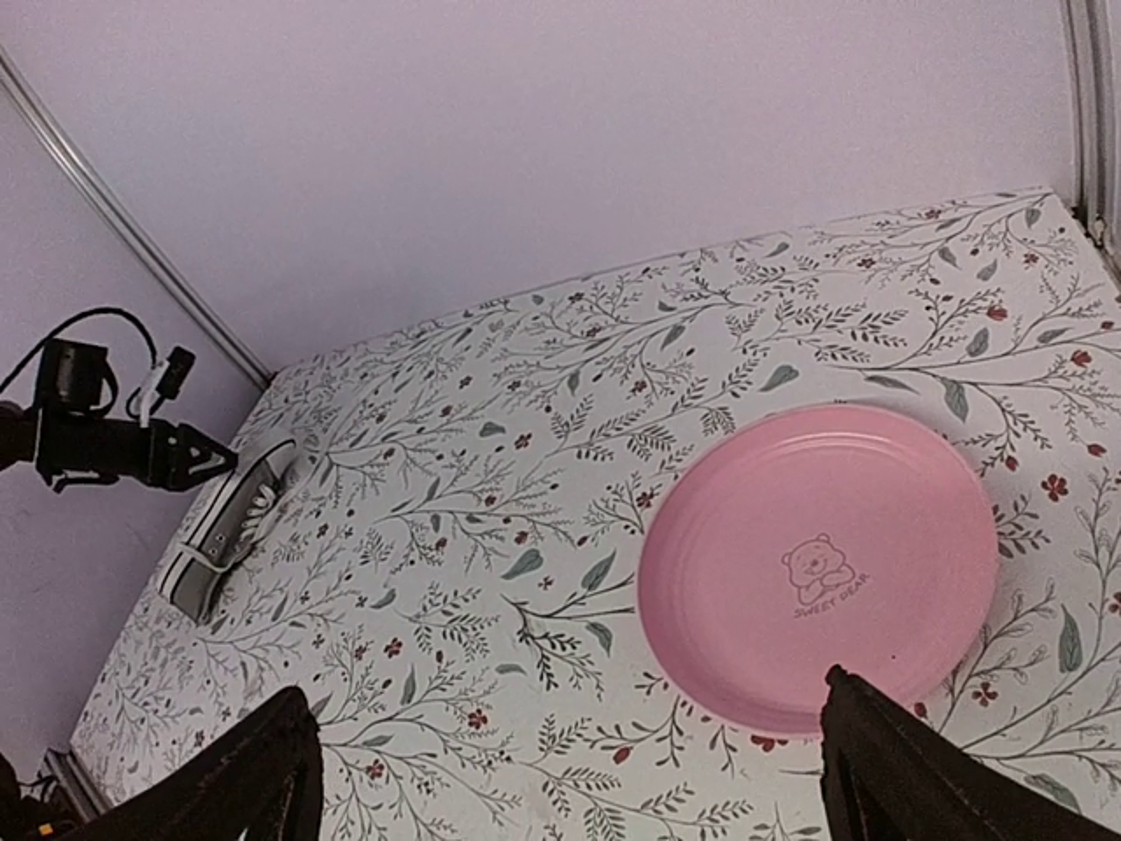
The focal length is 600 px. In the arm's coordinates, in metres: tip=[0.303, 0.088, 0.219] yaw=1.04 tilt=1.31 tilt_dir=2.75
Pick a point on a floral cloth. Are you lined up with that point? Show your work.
Floral cloth: pixel (438, 586)
Going straight down, the gripper lands at: (777, 829)
Gap right in the image ~ -0.214 m
Gap up in the image ~ 0.203 m
Image right, in the arm's axes = (cos(yaw), sin(yaw)) = (cos(1.04), sin(1.04)) = (0.506, 0.862)
Image up, in the arm's axes = (-sin(yaw), cos(yaw)) = (-0.862, 0.506)
Move = gap right * image right + gap up * image up = -0.214 * (0.506, 0.862) + 0.203 * (-0.862, 0.506) = (-0.283, -0.082) m
Target = tip + move = (0.303, 0.088) + (-0.283, -0.082) = (0.020, 0.006) m
Distance to move = sqrt((-0.283)**2 + (-0.082)**2) = 0.295 m
Lined up (within 0.02 m)? 0.295 >= 0.02, so no
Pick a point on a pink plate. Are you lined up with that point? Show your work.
Pink plate: pixel (827, 538)
Going straight down, the gripper lands at: (777, 829)
Gap right in the image ~ 0.059 m
Gap up in the image ~ 0.146 m
Image right, in the arm's axes = (cos(yaw), sin(yaw)) = (cos(1.04), sin(1.04)) = (0.506, 0.862)
Image up, in the arm's axes = (-sin(yaw), cos(yaw)) = (-0.862, 0.506)
Move = gap right * image right + gap up * image up = 0.059 * (0.506, 0.862) + 0.146 * (-0.862, 0.506) = (-0.096, 0.125) m
Target = tip + move = (0.303, 0.088) + (-0.096, 0.125) = (0.207, 0.213) m
Distance to move = sqrt((-0.096)**2 + 0.125**2) = 0.158 m
Lined up (within 0.02 m)? 0.158 >= 0.02, so no
